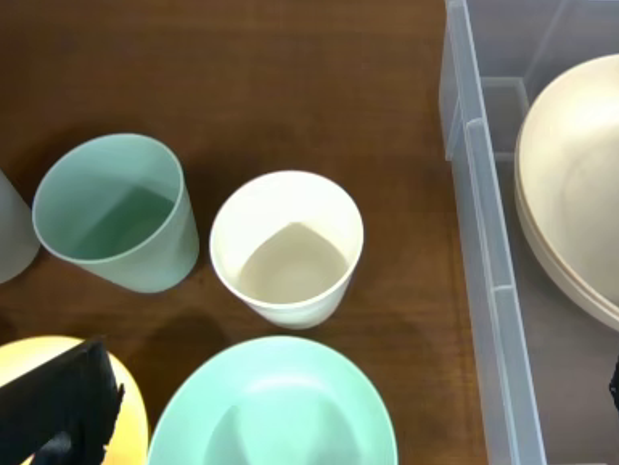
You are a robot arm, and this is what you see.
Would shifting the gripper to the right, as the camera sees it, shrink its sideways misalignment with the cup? no
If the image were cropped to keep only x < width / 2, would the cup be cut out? no
